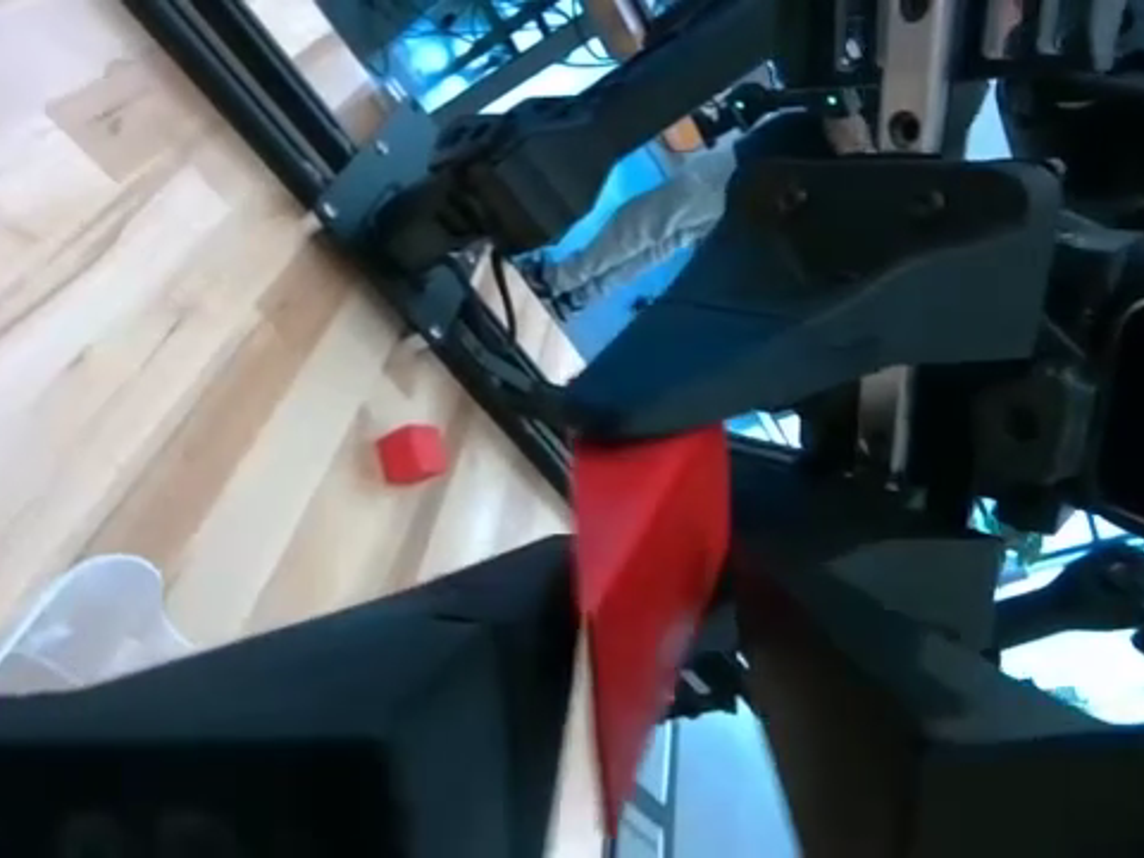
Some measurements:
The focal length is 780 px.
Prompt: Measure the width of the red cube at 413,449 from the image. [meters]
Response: 0.040 m wide.

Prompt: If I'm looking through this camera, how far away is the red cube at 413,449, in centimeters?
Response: I'd say 47.7 cm.

